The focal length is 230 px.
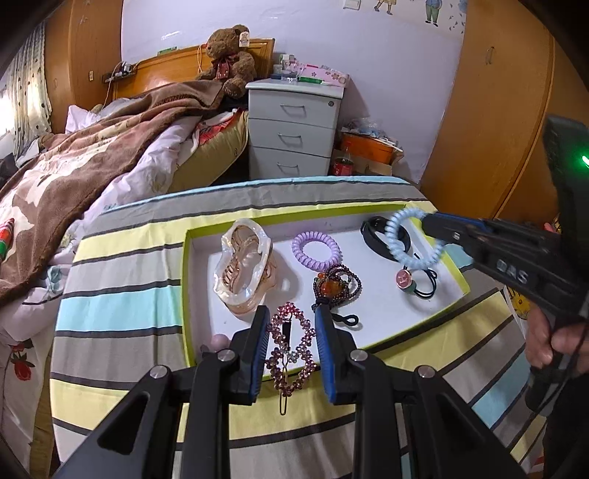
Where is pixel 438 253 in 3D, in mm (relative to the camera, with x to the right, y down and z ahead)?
(118, 0, 155)

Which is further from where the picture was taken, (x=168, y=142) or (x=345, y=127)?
(x=345, y=127)

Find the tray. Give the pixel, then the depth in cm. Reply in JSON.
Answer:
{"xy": [457, 272], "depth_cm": 20.4}

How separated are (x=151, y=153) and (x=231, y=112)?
534mm

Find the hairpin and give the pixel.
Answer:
(291, 344)

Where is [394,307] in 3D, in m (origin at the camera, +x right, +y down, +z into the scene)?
(0.102, 0.054, 0.204)

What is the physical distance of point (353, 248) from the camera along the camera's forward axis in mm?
251

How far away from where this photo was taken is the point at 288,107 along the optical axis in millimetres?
782

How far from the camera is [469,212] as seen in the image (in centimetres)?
67.2

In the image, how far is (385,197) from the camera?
33.9cm

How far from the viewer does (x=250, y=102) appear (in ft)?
2.582

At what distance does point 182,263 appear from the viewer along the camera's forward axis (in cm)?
17.9

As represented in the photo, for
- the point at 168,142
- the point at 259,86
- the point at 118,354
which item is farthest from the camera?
the point at 259,86

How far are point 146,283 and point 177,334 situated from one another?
7.0 centimetres

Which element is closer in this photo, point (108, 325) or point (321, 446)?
point (321, 446)

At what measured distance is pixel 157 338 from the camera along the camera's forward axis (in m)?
0.163

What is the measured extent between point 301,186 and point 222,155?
0.624m

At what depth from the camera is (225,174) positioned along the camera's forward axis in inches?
42.61

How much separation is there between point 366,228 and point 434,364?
168 mm
